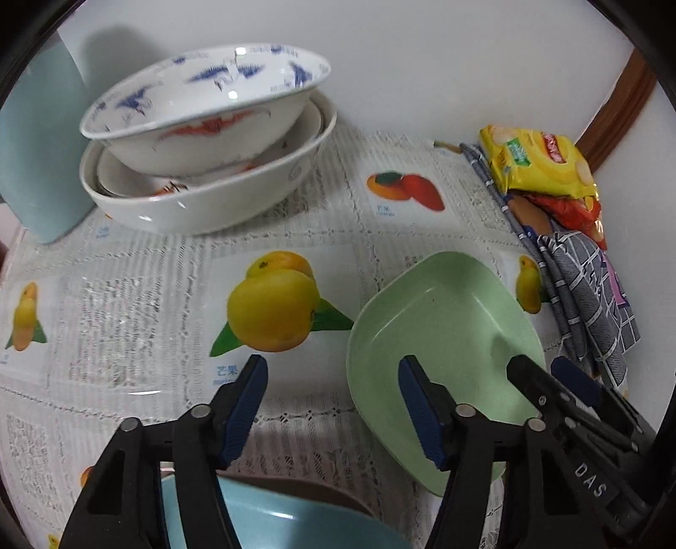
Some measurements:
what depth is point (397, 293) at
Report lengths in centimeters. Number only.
15.3

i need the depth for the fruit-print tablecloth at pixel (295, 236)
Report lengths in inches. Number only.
7.0

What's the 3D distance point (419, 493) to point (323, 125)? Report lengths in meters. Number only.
0.249

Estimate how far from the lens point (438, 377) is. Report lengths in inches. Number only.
6.0

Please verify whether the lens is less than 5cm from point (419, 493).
nope

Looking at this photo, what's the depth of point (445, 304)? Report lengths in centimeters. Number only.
17.9

